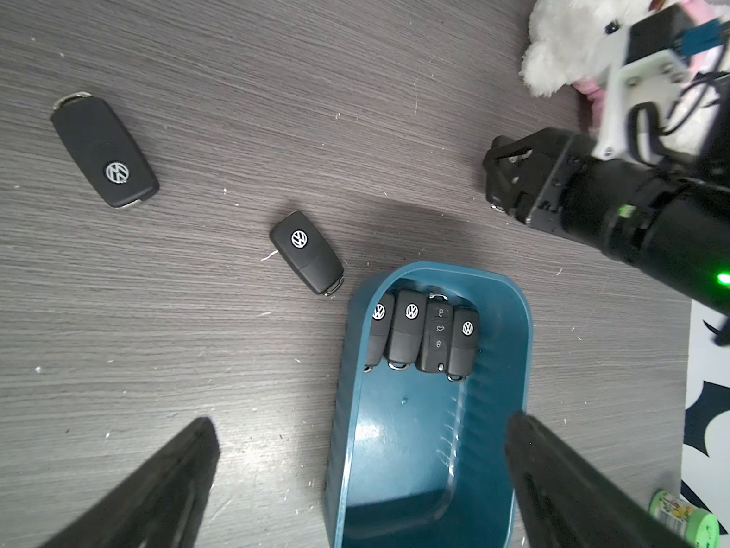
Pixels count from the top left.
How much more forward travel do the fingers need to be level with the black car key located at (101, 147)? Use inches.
5.7 in along the approach axis.

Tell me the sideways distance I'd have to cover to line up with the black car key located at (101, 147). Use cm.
16.3 cm left.

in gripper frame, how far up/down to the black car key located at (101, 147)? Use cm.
Move 5.9 cm up.

